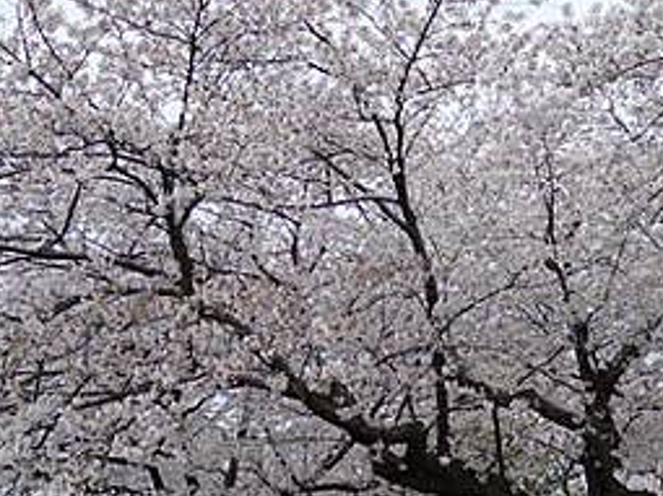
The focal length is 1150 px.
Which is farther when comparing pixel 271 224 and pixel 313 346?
pixel 271 224

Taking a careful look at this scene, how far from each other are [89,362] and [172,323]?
604mm

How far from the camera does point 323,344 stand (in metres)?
7.16

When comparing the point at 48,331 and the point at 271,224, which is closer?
the point at 48,331

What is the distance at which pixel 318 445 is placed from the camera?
383 inches

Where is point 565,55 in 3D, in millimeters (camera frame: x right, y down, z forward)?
(1578, -1297, 7709)

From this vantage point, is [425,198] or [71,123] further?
[425,198]

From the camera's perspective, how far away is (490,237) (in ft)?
25.4

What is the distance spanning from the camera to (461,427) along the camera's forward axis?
9398mm

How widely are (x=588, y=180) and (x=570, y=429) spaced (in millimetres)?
1814

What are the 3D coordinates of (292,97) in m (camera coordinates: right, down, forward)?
(-0.24, -0.99, 7.75)

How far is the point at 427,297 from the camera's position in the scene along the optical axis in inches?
299

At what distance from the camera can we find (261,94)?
7.74 metres

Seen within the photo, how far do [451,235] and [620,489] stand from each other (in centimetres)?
224

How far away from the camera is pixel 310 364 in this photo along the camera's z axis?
300 inches

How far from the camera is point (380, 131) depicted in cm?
736

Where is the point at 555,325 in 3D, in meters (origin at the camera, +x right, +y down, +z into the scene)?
(1.63, 0.57, 8.23)

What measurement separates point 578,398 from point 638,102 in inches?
85.5

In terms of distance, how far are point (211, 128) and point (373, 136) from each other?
4.40ft

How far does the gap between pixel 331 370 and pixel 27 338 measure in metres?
1.88

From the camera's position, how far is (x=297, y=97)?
25.5 feet
